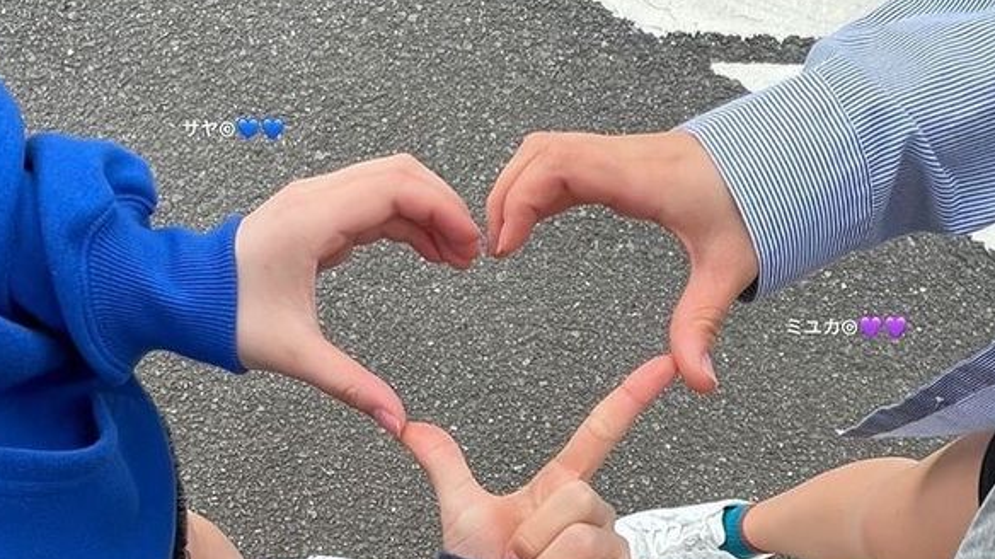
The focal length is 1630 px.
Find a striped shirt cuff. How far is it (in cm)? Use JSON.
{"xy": [793, 174], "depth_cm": 89.8}
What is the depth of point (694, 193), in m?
0.92
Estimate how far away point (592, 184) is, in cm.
92.7
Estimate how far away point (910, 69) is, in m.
0.88
